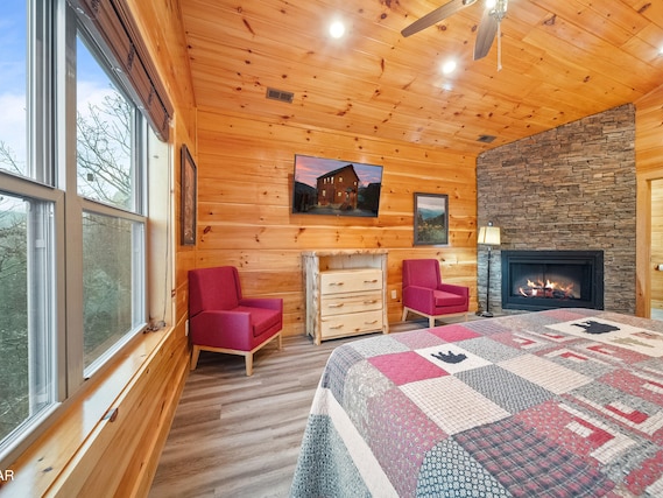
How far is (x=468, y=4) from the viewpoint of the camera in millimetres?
1579

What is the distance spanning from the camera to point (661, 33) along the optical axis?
247cm

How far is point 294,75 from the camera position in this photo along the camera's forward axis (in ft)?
8.67

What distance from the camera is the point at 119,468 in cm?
98

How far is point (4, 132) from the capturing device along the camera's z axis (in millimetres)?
727

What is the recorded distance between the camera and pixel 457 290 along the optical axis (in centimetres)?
361

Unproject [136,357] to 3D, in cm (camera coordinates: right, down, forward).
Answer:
(-100, 56, 135)

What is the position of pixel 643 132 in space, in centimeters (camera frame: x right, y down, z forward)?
(383, -143, 315)

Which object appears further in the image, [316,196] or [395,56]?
[316,196]

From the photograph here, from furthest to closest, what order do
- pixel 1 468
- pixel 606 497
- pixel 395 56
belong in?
1. pixel 395 56
2. pixel 1 468
3. pixel 606 497

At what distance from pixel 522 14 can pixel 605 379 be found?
9.51 ft

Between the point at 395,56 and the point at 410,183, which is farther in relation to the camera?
the point at 410,183

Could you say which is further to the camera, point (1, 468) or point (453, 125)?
point (453, 125)

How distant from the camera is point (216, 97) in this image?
2825mm

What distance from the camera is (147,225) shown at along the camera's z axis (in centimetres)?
182

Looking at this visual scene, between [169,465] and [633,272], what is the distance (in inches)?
199

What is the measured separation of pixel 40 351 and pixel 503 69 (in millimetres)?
4014

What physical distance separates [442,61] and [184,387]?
12.5 ft

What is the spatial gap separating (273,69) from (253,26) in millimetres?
408

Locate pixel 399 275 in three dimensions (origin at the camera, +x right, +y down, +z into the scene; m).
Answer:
(1.03, 0.41, 3.93)

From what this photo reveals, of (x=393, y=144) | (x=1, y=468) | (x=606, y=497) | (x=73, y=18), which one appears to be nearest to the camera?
(x=606, y=497)

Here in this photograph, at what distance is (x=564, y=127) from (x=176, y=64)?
4743mm

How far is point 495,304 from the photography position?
417cm
